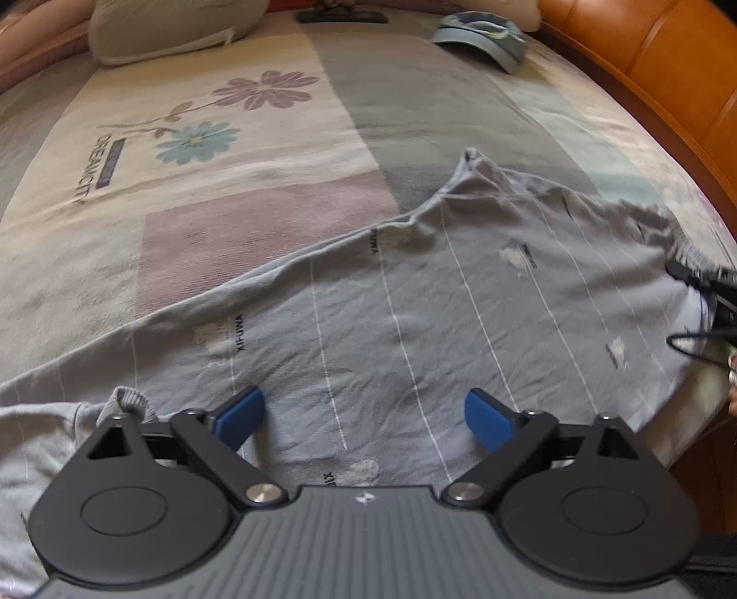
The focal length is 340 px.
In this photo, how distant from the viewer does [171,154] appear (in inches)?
8.97

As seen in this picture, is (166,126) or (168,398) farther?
(166,126)

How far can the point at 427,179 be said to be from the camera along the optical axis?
241mm

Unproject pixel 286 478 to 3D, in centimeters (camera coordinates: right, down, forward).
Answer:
(-3.4, 7.2, 13.3)

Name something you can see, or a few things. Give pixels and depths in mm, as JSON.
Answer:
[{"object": "bed", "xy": [229, 208], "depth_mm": 205}]

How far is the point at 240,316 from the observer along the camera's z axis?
0.165 metres

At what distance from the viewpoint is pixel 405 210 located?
222mm

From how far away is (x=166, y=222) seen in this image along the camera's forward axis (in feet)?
0.637

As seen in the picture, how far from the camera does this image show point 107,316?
156 mm

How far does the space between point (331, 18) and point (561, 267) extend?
1.838ft

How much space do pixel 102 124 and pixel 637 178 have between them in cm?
66.4

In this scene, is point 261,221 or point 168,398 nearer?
point 168,398

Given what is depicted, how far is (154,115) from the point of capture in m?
0.255

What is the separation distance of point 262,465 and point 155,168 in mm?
233

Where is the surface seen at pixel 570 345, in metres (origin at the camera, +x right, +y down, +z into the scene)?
(0.129, 0.021, 0.187)

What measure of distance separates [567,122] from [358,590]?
53.5 centimetres

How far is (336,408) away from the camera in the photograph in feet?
0.494

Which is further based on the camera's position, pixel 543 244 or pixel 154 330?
pixel 543 244
